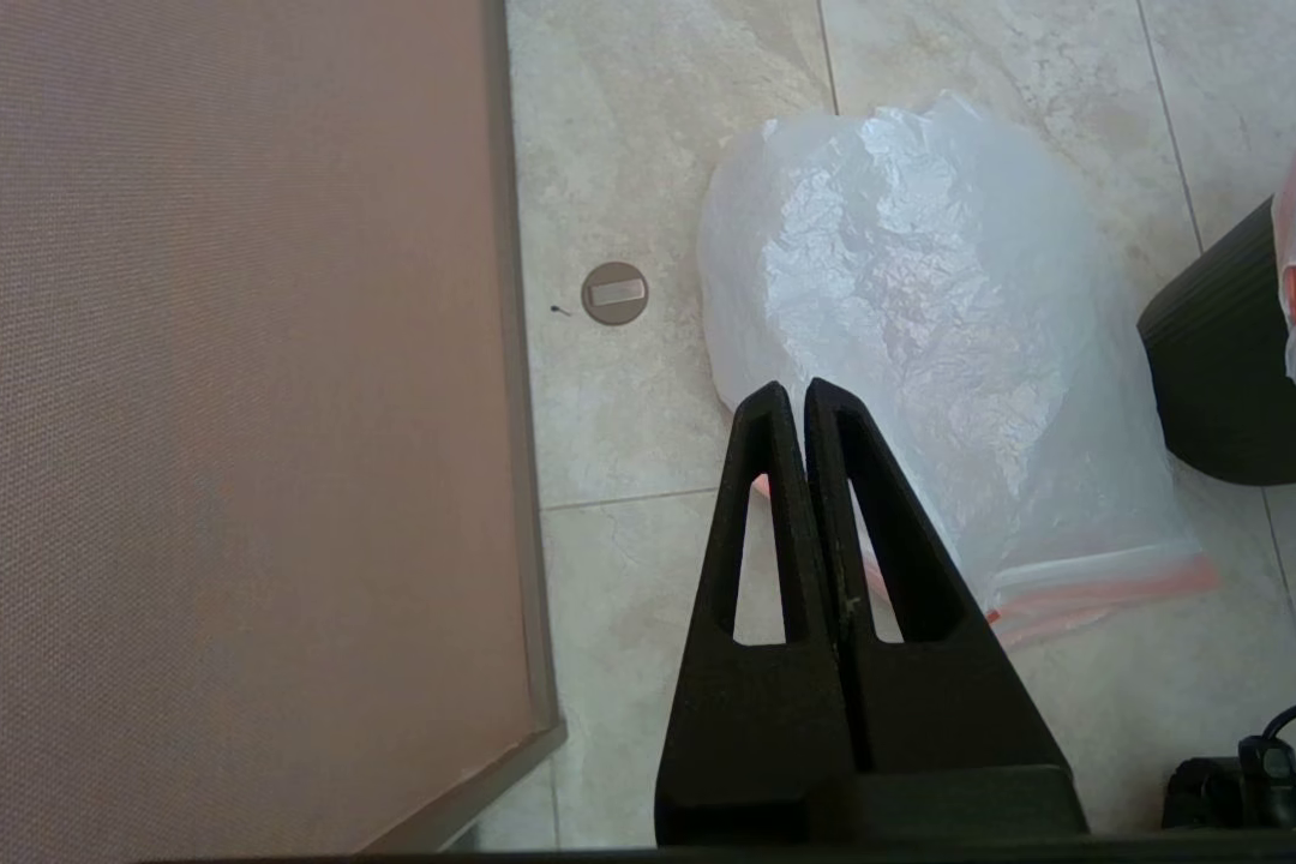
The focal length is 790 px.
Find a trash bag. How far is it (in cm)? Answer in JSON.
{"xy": [911, 277], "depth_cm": 53.9}
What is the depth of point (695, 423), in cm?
67.3
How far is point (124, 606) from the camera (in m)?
0.240
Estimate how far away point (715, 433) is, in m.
0.674
